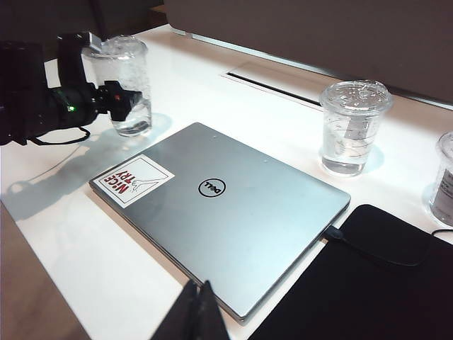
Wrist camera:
Q: The gripper tips — how far from the cup lid at (357, 97)? Reply in plain English.
A: About 42.0 centimetres straight-line.
Q: How much reach is still needed along the approach axis to get level with the silver Dell laptop? Reply in plain English.
A: I'd say 26.9 centimetres.
Q: Sideways, where's the silver Dell laptop compared to the fingertips? Reply in plain English.
A: Estimate: 1.0 centimetres to the right.
